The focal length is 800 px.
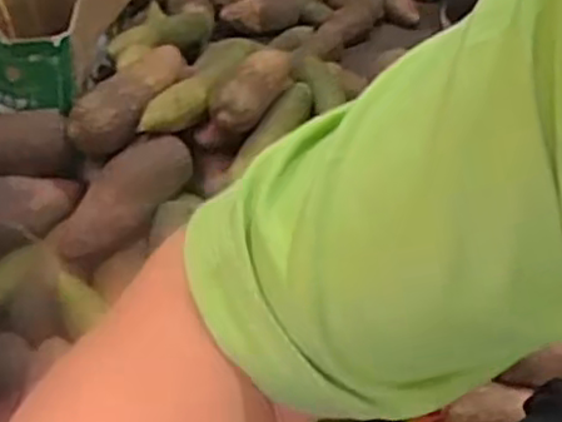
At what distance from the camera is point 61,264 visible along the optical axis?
2.929ft

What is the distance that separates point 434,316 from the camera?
21.1 centimetres

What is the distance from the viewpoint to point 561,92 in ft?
0.61

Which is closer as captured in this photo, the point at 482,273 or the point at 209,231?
the point at 482,273

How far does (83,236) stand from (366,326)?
730 mm

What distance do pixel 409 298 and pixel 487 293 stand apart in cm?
2.0

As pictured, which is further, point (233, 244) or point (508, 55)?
point (233, 244)

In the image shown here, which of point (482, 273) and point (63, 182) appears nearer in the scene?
point (482, 273)

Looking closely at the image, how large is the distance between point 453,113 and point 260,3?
1.31 meters

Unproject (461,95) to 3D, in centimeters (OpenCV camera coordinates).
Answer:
(4.6, -3.0, 20.2)

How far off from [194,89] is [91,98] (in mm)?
114

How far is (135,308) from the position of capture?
24.2cm

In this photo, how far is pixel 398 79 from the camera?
8.91 inches

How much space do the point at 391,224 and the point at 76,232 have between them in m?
0.74

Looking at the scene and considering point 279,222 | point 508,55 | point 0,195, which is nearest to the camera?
point 508,55

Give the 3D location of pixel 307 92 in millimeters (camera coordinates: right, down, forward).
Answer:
(34, -149, 1000)

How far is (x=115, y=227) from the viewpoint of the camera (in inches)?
35.96

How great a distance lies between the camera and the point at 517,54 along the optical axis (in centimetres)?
19.4

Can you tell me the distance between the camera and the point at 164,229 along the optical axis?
93.1 cm

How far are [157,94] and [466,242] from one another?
0.77 m

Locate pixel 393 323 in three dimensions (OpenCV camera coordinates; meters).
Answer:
(0.030, 0.030, 0.213)

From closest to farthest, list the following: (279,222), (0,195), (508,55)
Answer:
(508,55)
(279,222)
(0,195)

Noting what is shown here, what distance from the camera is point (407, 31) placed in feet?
5.03
